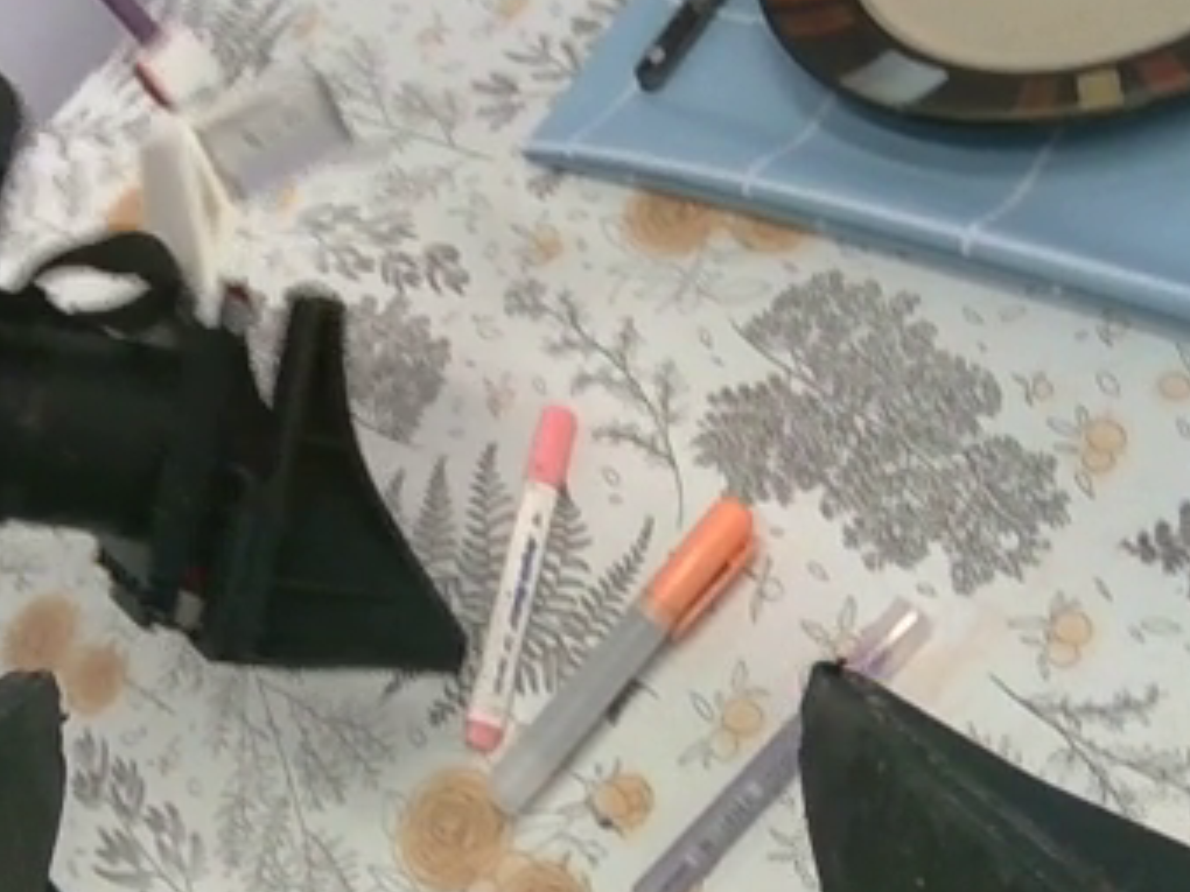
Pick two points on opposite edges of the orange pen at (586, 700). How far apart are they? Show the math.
True span: about 11.7 cm
Edge pixels: (497, 803), (749, 512)
Apparent span = sqrt((749 - 497)^2 + (803 - 512)^2) = 385 px
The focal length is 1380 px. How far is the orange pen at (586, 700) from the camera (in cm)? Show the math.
Depth = focal length * true span / apparent span = 1380 * 11.7 / 385 = 41.9 cm
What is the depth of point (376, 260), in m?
0.570
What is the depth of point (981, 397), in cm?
41.9
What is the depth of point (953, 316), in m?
0.435
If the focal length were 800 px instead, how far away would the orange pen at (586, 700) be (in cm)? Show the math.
Depth = focal length * true span / apparent span = 800 * 11.7 / 385 = 24.3 cm
